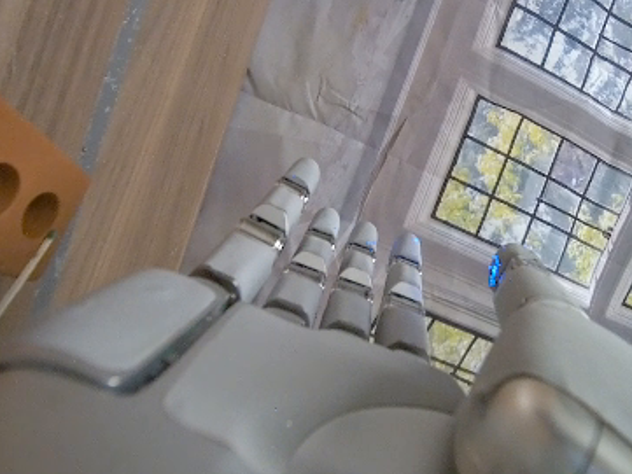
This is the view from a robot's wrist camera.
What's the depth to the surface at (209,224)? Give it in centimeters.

52.6

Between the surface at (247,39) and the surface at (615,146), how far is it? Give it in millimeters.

512

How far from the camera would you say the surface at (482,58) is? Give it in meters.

0.492

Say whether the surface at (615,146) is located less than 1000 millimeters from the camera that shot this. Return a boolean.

true

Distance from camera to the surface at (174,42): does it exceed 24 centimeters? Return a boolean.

true

